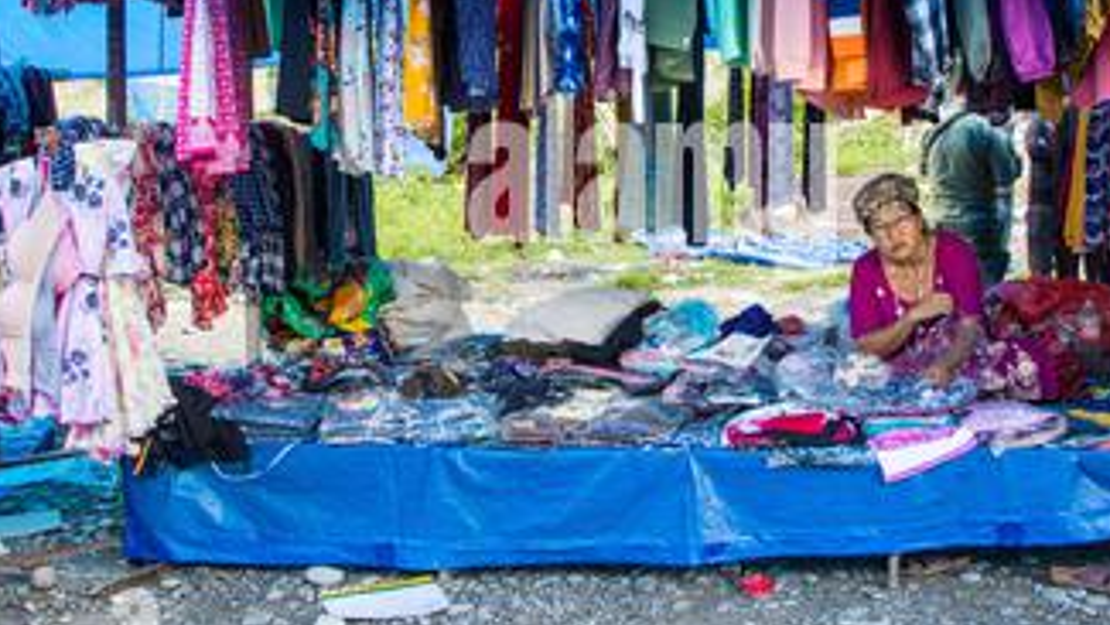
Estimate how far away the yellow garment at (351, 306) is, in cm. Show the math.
Opposite edges: (349, 276), (349, 335)
Real size ≈ 25.3 cm
Size in pixels = 335 - 276 = 59 px
Focal length ≈ 1320 px
Depth = focal length × real size / size in pixels = 1320 × 25.3 / 59 = 566.0 cm
